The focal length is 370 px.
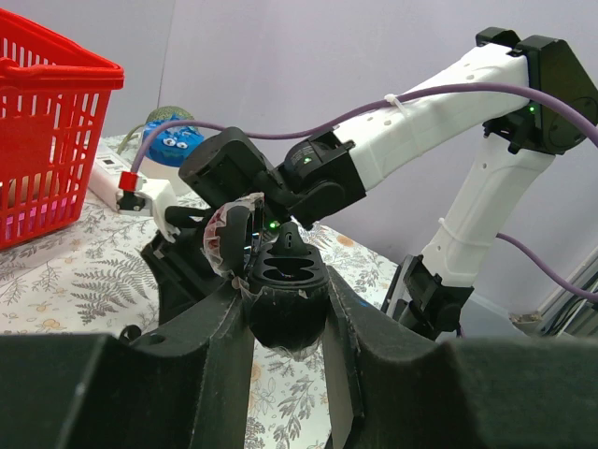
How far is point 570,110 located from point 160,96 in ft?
2.981

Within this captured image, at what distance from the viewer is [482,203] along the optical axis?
42.1cm

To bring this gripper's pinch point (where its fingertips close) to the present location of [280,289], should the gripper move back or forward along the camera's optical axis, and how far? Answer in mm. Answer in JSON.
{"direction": "back", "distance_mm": 51}

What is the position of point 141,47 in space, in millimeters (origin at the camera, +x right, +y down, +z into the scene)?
(-347, -417, 839)

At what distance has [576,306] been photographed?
2.264 ft

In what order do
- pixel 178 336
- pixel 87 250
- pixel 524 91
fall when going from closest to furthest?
pixel 178 336, pixel 524 91, pixel 87 250

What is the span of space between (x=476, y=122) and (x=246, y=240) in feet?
1.073

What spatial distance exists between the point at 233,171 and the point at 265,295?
0.250m

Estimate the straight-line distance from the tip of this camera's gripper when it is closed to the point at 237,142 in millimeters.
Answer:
203

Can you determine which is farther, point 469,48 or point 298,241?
point 469,48

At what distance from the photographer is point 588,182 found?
64.7cm

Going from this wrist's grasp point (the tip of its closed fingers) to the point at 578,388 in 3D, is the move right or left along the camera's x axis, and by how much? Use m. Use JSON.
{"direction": "right", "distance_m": 0.027}

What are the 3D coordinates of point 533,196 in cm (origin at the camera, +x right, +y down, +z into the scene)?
(46.1, -5.9, 68.9)

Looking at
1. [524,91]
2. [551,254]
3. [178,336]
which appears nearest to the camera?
[178,336]

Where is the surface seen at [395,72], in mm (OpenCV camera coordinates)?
(203, -303, 711)

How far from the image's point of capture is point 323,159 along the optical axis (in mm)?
340

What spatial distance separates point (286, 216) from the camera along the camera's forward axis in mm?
365

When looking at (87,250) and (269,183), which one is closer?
(269,183)

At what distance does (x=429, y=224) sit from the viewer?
2.593ft

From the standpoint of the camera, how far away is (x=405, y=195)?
0.788 metres

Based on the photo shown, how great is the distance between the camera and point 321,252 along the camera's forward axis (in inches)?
28.84

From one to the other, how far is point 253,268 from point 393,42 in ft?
2.355

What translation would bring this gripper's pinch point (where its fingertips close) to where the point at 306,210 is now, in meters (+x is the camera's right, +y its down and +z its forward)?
(0.015, -0.034, 0.197)

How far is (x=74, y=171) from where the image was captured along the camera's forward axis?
483 millimetres

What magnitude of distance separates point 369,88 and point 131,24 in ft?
1.745

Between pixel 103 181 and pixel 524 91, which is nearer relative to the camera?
pixel 524 91

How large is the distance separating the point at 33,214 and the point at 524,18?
2.647ft
